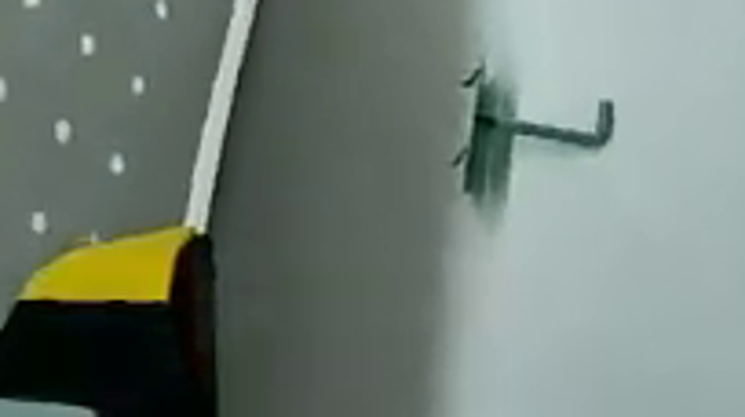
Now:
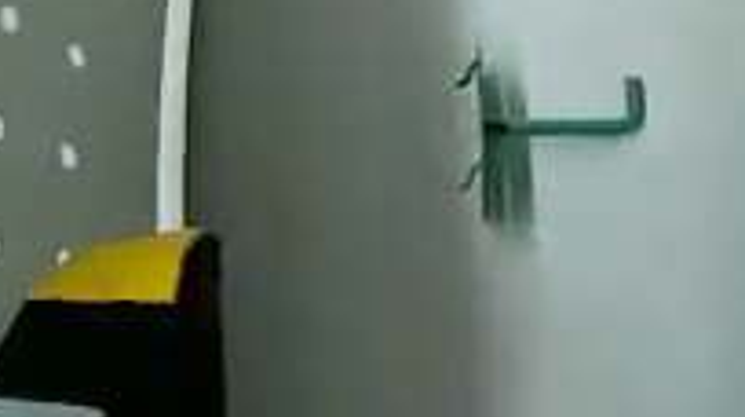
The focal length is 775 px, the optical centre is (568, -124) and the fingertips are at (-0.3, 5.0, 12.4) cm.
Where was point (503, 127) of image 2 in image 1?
[493, 122]
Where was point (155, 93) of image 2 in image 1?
[201, 115]
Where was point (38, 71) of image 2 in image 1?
[66, 60]
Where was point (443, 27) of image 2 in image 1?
[459, 39]
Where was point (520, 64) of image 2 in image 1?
[516, 74]
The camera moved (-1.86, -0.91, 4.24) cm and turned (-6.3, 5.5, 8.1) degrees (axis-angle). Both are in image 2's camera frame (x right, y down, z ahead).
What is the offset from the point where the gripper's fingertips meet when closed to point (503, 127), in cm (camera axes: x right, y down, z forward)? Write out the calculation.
Match in image 1: (493, 122)
Lens distortion: small
With the camera's turn undone = (493, 122) rotated by (6.3, -5.5, -8.1) degrees = (450, 47)
Disparity in y = 47 - 127 = -80 px
Pixels from centre = 47 - (-124) = 171 px
Depth = (focal length * move down - pixels from centre * move ahead) / disparity = (775 * (-0.91) - 171 * 4.24) / (-80) = (-705.25 - 725.04) / (-80) = -1430.29 / (-80) = 17.9 cm
Right of the camera: about -1.6 cm
Down from the camera: about 6.0 cm
From the fingertips = (right, down, depth) - fingertips = (-1.6, 6.0, 17.9) - (-0.3, 5.0, 12.4) = (-1.3, 1.0, 5.5) cm
Between the fingers? no
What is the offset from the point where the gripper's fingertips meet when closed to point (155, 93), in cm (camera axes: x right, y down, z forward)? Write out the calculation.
Match in image 1: (201, 115)
Lens distortion: too large to triangulate
Estimated depth: about 19.3 cm
Right of the camera: about -11.8 cm
Down from the camera: about 6.2 cm
From the fingertips = (right, down, depth) - fingertips = (-11.8, 6.2, 19.3) - (-0.3, 5.0, 12.4) = (-11.5, 1.2, 6.9) cm
Between the fingers? no
